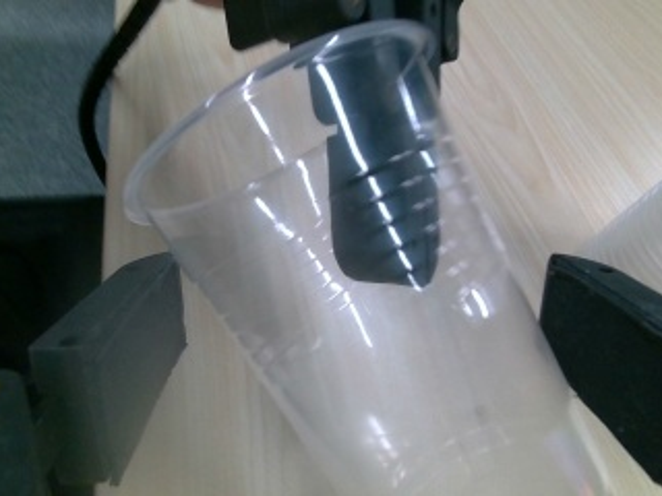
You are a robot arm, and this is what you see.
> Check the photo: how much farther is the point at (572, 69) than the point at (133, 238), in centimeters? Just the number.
15.4
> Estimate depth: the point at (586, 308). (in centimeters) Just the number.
8.4
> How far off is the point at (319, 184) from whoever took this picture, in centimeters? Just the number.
9.2
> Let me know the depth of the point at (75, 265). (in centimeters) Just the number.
31.1
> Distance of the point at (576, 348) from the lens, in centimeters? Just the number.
8.7
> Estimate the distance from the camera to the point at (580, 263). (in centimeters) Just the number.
9.1
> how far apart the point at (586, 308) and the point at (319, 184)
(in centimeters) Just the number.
5.6
